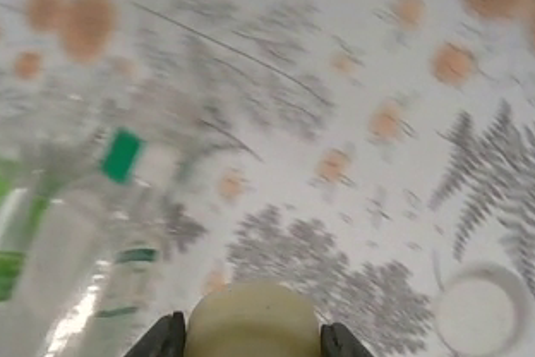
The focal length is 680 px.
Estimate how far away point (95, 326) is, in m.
0.373
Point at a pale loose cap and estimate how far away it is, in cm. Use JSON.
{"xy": [480, 313], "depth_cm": 32.2}
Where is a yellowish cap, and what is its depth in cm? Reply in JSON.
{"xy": [251, 349], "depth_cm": 14.0}
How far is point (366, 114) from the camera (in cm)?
35.1
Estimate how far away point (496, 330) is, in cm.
31.9
